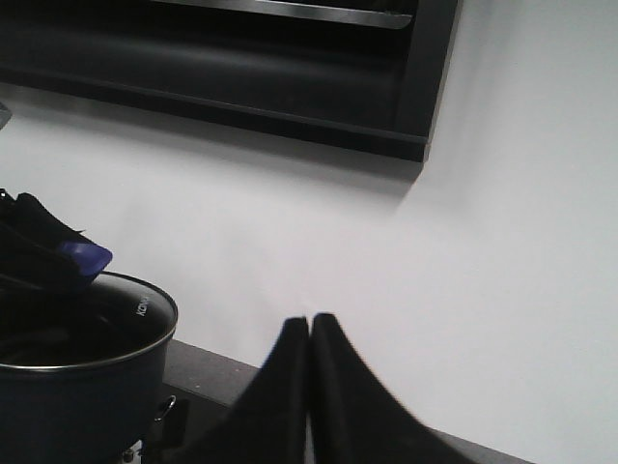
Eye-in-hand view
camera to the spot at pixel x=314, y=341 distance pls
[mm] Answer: 96 millimeters.
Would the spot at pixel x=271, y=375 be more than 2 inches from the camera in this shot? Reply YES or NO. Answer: YES.
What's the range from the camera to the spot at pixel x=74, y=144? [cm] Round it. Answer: 66 centimeters.
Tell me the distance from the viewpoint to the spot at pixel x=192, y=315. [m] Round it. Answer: 0.65 meters.
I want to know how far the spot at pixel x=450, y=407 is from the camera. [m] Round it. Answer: 0.57 meters.
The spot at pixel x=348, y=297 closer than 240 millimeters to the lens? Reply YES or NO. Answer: NO.
